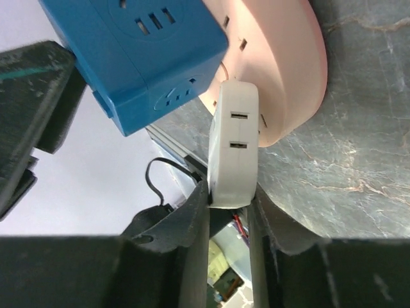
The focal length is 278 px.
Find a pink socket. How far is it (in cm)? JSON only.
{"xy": [284, 71], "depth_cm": 11.7}
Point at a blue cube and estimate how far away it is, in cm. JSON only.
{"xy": [142, 52], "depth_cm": 12.0}
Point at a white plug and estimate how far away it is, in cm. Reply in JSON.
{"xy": [233, 147], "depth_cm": 12.2}
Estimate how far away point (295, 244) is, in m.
0.07
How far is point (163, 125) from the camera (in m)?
0.47
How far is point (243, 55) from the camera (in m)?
0.13
